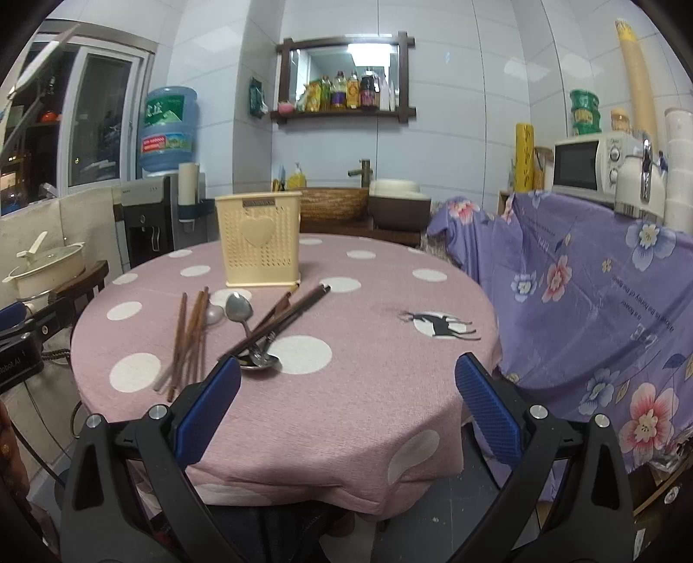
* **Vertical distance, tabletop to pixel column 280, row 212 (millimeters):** 126
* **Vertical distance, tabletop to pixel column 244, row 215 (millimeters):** 124
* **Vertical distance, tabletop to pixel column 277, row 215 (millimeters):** 121
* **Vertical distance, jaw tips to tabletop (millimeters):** 93
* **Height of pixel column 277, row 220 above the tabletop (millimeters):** 113
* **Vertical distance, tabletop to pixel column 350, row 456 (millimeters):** 0
